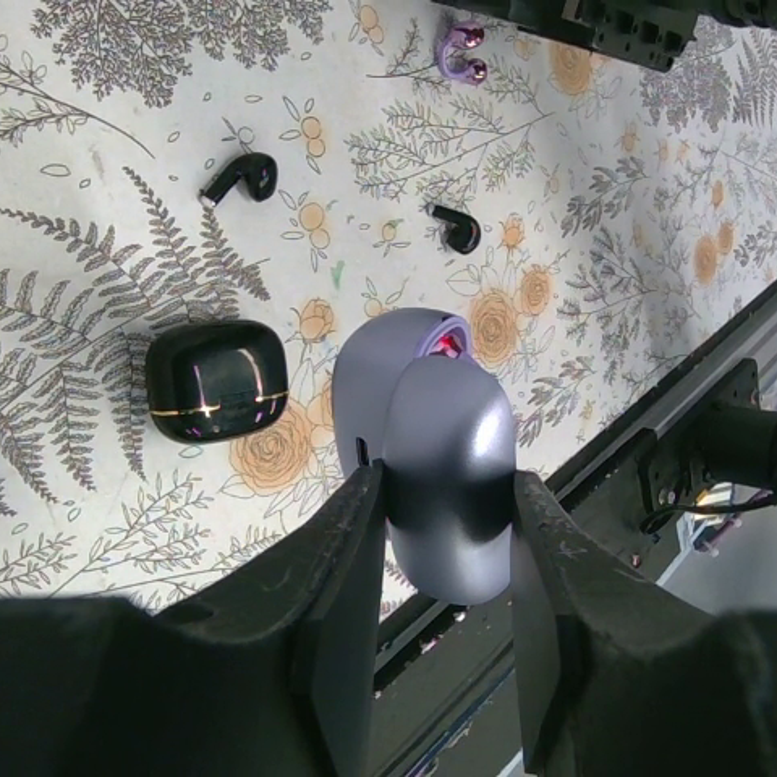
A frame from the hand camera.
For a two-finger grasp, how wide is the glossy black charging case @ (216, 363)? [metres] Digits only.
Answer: 0.05
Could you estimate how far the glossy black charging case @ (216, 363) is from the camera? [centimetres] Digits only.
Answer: 25
